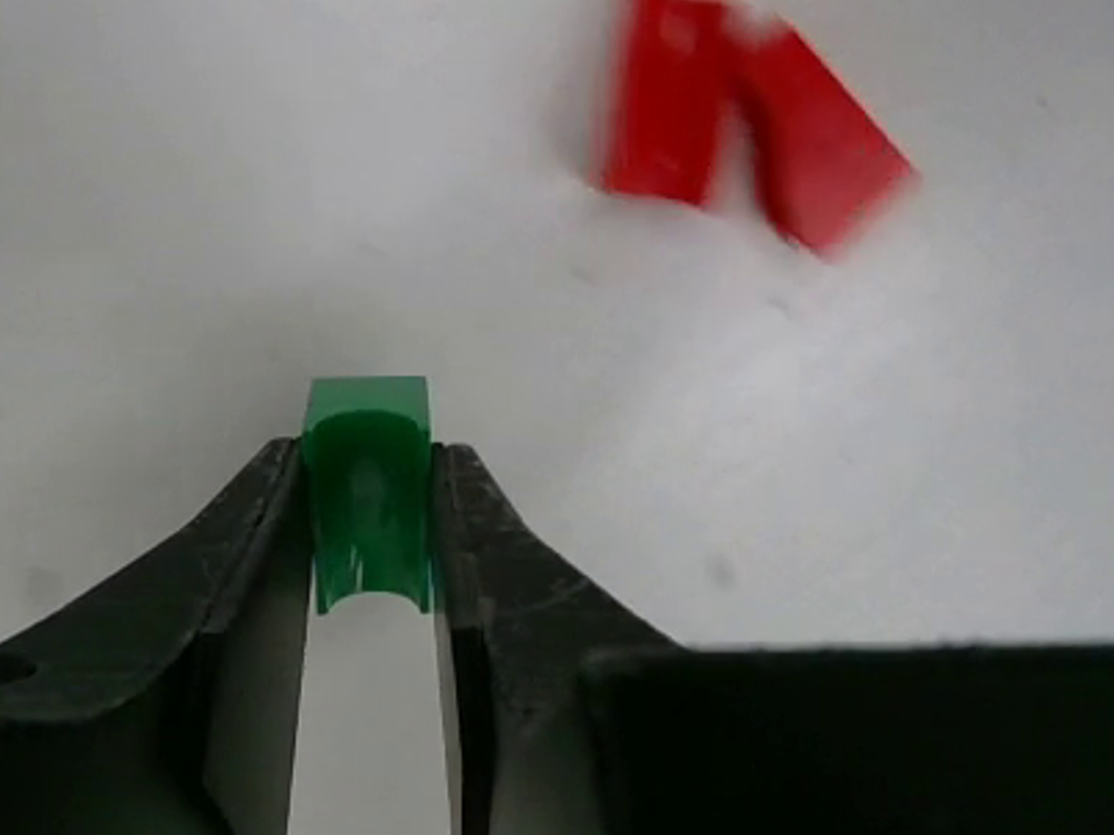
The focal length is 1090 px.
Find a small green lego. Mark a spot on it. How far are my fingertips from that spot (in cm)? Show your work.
Where the fingertips would meet: at (366, 465), depth ≈ 14.9 cm
Small green lego: at (366, 493), depth ≈ 14.3 cm
Forward = object depth − fingertip depth = 14.3 − 14.9 = -0.6 cm
Right of the fingertips ≈ 0.0 cm
Down from the fingertips ≈ 0.3 cm
Total distance = √(forward² + right² + down²) = √((-0.6)² + 0.0² + 0.3²) = 0.7 cm
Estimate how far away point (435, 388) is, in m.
0.185
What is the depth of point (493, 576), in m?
0.094
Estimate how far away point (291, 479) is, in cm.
13.0
